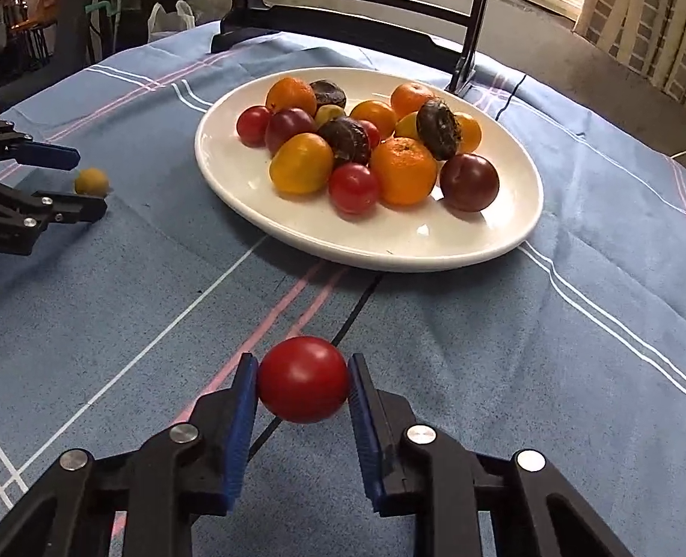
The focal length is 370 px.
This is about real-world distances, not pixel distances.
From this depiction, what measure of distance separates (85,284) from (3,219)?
2.53 inches

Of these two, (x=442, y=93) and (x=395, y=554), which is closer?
(x=395, y=554)

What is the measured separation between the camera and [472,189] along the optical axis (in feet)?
0.73

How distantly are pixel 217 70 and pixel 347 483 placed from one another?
409 millimetres

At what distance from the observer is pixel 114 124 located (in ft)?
0.90

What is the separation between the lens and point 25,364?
0.449 feet

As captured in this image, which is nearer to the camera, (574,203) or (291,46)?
(574,203)

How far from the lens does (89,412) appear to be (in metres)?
0.13

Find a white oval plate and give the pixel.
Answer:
(421,247)

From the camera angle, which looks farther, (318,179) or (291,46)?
(291,46)

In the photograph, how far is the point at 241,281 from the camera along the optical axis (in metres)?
0.20

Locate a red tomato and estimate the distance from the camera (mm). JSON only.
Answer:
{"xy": [304, 387], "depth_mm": 113}

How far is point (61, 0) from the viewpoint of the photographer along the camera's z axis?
114.3cm

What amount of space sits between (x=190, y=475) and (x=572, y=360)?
0.21 metres

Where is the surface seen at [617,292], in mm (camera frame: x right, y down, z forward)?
(216, 12, 231)

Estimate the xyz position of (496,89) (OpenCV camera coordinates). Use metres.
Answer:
(0.229, -0.270, 0.454)

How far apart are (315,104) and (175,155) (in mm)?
117

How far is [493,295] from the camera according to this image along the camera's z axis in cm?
20.8

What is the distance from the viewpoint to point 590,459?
0.15 metres
